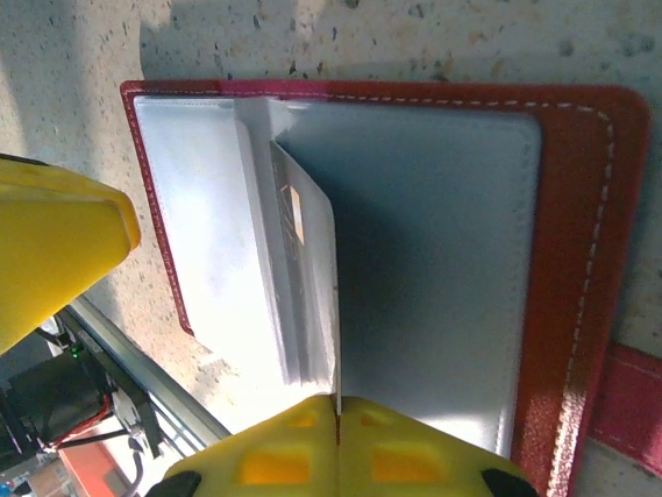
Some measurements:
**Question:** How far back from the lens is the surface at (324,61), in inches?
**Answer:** Approx. 3.9 inches

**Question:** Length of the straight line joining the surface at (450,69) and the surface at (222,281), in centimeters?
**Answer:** Approx. 10.5 centimeters

